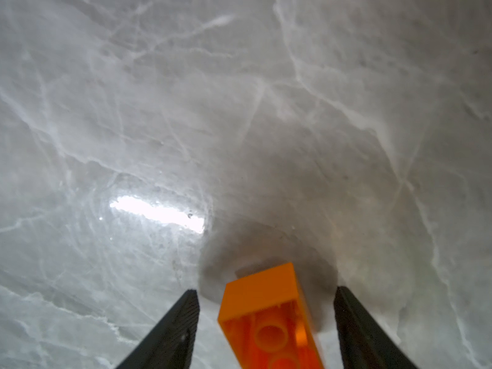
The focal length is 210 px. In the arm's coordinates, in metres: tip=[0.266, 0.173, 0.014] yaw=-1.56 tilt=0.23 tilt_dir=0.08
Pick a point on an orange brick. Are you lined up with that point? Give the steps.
Orange brick: pixel (264, 306)
Where the gripper would land: (262, 301)
Error right in the image ≈ 0.001 m
Error up in the image ≈ 0.011 m, ignoring height (the point only appears below the landing spot because of the viewpoint)
Image right, in the arm's axes = (cos(yaw), sin(yaw)) = (cos(-1.56), sin(-1.56)) = (0.011, -1.000)
Image up, in the arm's axes = (-sin(yaw), cos(yaw)) = (1.000, 0.011)
Move = error right × image right + error up × image up = 0.001 × (0.011, -1.000) + 0.011 × (1.000, 0.011) = (0.011, -0.001) m
Target = tip + move = (0.266, 0.173) + (0.011, -0.001) = (0.277, 0.172) m
Distance to move = √(0.011² + (-0.001)²) = 0.011 m
Lined up (within 0.02 m)? 0.011 < 0.02, so yes
